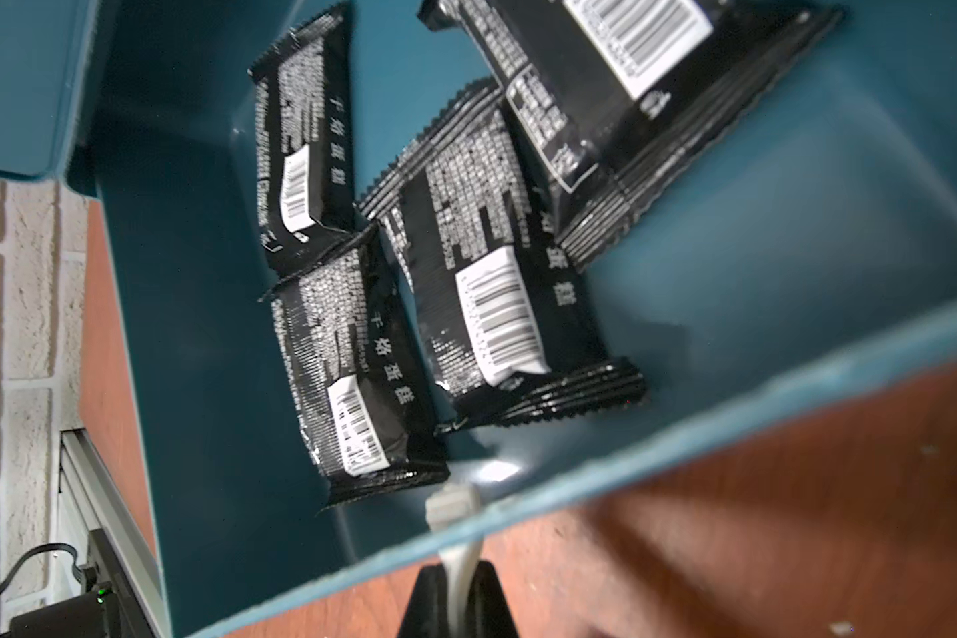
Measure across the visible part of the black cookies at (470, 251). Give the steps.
True span ~ 7.2 cm
Opposite edges: (416, 139), (552, 417)
Span in the image = sqrt((552 - 416)**2 + (417 - 139)**2) = 309 px
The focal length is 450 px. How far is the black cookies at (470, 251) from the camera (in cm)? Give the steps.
Depth = focal length * true span / span in the image = 450 * 7.2 / 309 = 10.5 cm
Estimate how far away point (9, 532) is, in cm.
55.7
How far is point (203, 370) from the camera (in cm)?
14.8
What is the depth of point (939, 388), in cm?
6.6
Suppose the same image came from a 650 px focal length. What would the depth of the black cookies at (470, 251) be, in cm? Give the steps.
Depth = focal length * true span / span in the image = 650 * 7.2 / 309 = 15.1 cm
